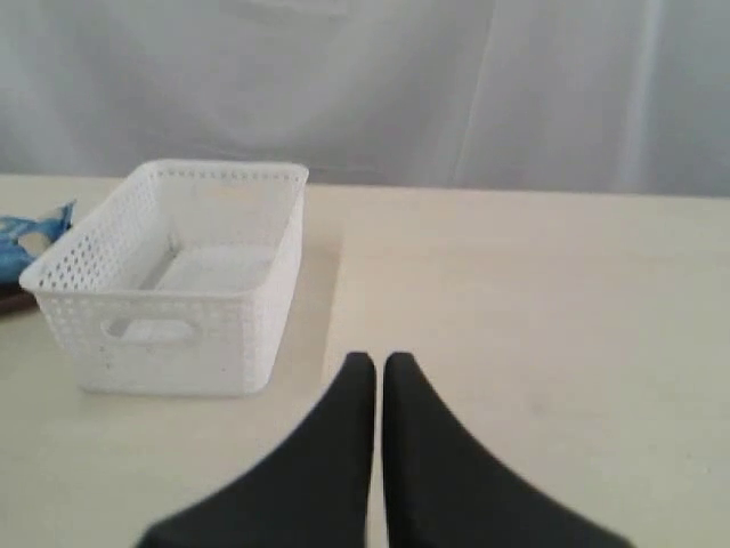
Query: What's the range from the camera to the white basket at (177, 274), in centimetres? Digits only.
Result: 50.2
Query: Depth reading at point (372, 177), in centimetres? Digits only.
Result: 108.7
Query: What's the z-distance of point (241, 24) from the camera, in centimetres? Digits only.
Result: 93.9
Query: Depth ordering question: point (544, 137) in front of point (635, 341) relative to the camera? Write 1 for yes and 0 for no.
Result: 0
